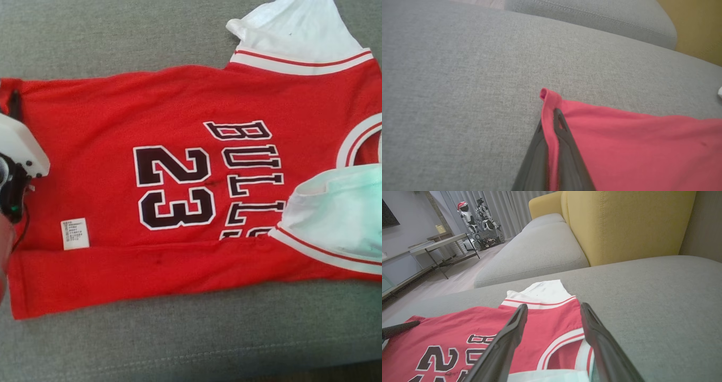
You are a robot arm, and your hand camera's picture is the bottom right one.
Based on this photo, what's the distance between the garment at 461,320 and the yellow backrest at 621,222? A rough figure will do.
~507 mm
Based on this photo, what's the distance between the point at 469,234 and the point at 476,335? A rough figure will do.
~4059 mm
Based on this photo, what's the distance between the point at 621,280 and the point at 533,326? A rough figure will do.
~213 mm
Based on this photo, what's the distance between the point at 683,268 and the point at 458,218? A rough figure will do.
~4391 mm
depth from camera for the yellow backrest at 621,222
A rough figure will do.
~397 mm
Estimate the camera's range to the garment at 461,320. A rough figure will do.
~270 mm
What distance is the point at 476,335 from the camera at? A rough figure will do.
~233 mm
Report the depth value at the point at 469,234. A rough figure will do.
~3326 mm
